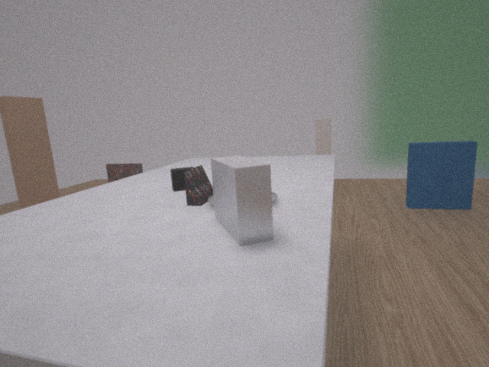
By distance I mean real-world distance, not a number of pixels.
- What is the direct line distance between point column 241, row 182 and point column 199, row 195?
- 36 centimetres
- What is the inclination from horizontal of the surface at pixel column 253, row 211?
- 90 degrees
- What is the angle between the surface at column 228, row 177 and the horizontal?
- 90 degrees
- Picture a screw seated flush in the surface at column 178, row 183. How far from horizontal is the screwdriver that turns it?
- 0 degrees
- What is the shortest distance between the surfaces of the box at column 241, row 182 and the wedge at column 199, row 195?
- 14 centimetres
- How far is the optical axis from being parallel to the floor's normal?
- 78 degrees
